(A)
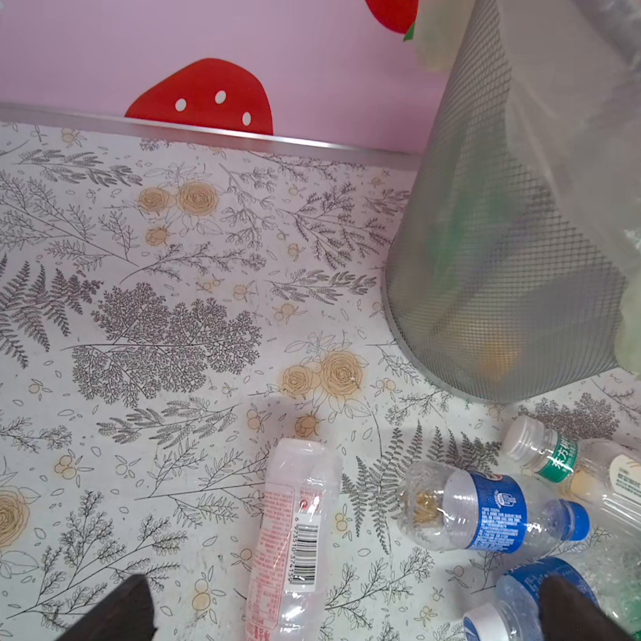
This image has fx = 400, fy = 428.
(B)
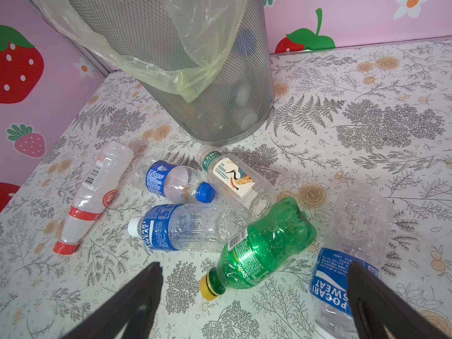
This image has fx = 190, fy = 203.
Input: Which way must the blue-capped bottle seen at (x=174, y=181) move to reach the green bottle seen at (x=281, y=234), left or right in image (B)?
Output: right
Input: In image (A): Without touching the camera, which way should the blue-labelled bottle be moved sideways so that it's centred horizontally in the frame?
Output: left
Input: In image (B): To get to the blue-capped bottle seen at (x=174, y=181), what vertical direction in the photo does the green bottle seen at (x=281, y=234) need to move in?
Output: up
